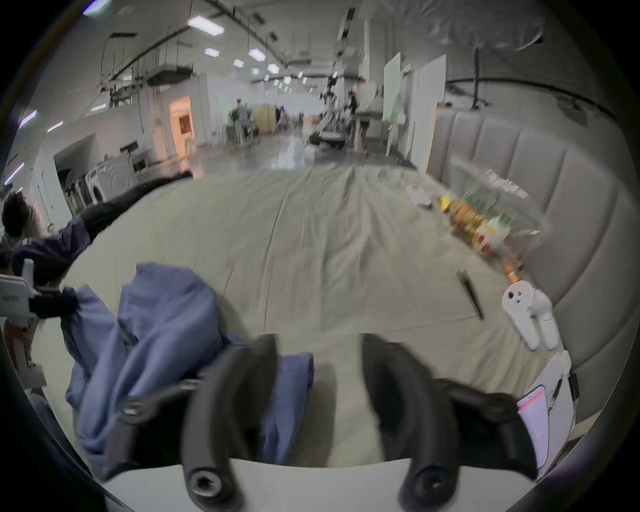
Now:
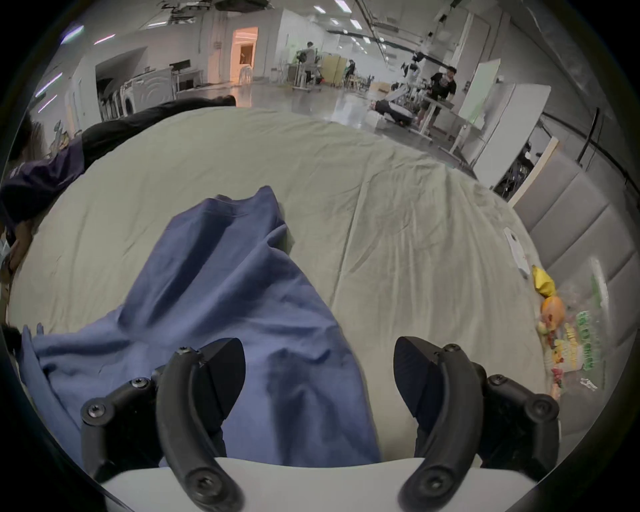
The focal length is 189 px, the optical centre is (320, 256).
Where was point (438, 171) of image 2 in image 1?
[344, 173]
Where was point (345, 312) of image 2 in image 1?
[274, 248]
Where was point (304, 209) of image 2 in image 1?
[251, 219]
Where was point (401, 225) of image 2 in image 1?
[306, 210]
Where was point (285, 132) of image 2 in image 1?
[234, 186]
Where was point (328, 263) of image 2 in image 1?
[265, 235]
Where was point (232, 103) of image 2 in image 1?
[189, 175]
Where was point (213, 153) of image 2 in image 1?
[194, 209]
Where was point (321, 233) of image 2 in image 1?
[261, 225]
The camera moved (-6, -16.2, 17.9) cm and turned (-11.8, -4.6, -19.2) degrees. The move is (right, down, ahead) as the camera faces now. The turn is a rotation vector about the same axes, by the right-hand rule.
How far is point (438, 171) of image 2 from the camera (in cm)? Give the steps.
In image 1: (344, 173)
Lens distortion: too large to triangulate
Depth: about 43.2 cm
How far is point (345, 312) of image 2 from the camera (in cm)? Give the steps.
In image 1: (274, 248)
Lens distortion: small
With the camera's turn undone = (274, 248) rotated by (11.8, 4.6, 19.2) degrees = (300, 197)
Disparity in y = 197 - 312 = -115 px
Pixels from centre = 197 - 256 = -59 px
Depth = (focal length * move down - pixels from centre * move ahead) / disparity = (189 * (-16.2) - (-59) * 17.9) / (-115) = (-3061.8 - (-1056.1)) / (-115) = -2005.7 / (-115) = 17.4 cm
